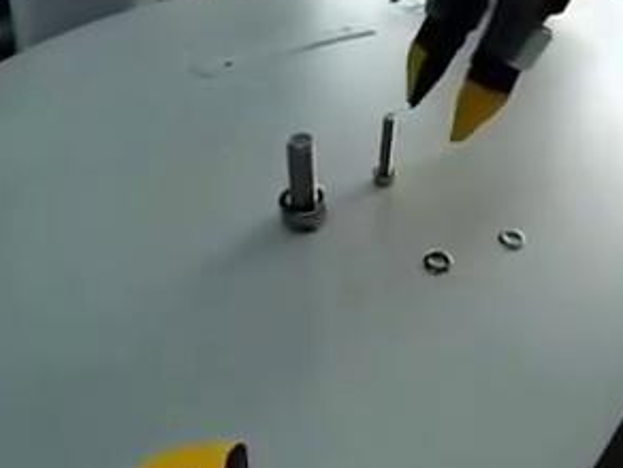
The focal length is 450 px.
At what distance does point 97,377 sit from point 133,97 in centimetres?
39.7

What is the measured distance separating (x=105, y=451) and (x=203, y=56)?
0.555 m

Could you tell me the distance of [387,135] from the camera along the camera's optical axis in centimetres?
34.2

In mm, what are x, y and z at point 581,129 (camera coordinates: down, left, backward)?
(-126, -302, -440)

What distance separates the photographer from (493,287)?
0.901 feet

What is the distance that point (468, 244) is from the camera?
0.307 metres

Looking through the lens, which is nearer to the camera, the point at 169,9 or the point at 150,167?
the point at 150,167

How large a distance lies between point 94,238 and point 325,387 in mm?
223

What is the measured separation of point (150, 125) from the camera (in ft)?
1.535

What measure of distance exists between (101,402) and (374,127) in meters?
0.342

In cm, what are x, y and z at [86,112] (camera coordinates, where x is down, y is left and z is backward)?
(-15.3, 29.7, -51.7)

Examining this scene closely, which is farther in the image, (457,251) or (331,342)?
(457,251)

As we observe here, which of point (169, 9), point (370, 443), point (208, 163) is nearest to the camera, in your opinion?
point (370, 443)

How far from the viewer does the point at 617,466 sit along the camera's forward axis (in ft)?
0.567

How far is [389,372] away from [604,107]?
0.493 meters

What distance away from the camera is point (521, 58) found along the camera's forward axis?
0.236m

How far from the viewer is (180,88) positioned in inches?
21.18

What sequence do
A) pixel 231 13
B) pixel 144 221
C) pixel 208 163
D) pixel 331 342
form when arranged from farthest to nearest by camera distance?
pixel 231 13 → pixel 208 163 → pixel 144 221 → pixel 331 342

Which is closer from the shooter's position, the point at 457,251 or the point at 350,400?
the point at 350,400

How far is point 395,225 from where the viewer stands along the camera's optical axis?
1.068 ft

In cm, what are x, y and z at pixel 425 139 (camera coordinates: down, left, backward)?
(-9.1, -10.7, -41.5)

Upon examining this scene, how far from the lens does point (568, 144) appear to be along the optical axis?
1.356 feet

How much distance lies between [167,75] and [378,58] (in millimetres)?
293
